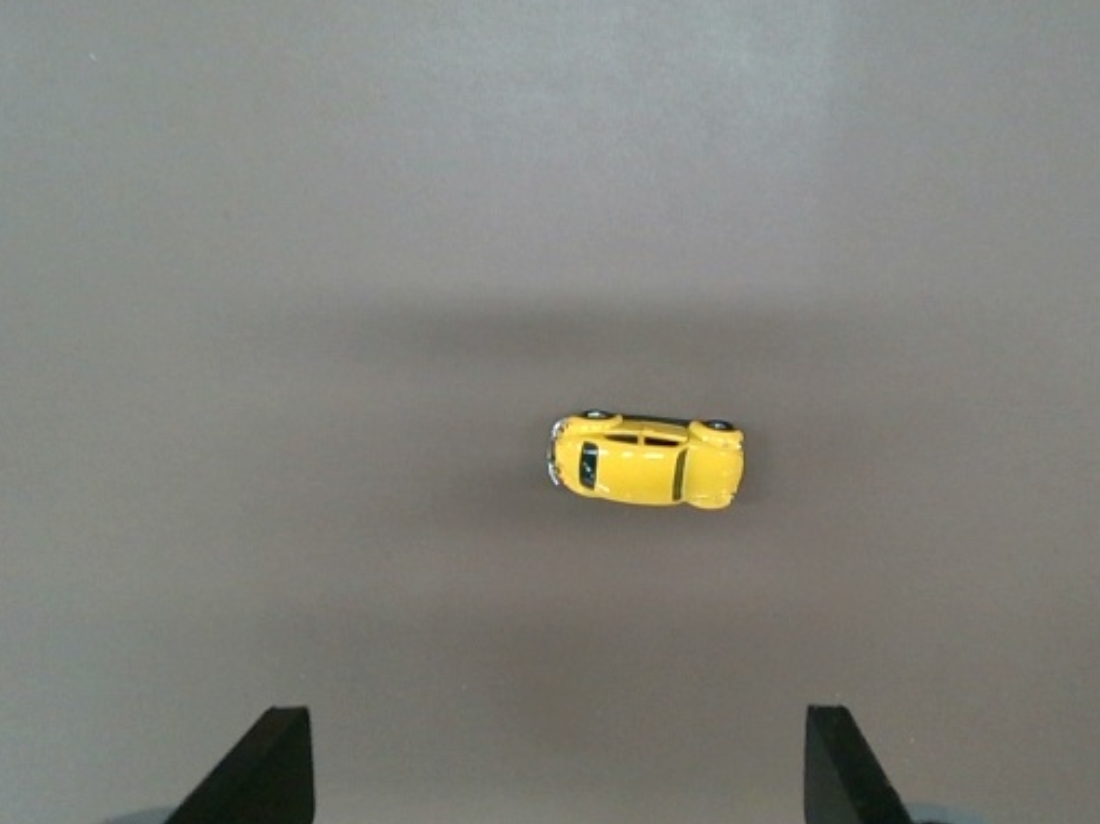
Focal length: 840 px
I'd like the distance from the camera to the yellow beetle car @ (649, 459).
0.449 meters
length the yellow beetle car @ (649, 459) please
0.109 meters
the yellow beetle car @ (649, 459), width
0.048 meters
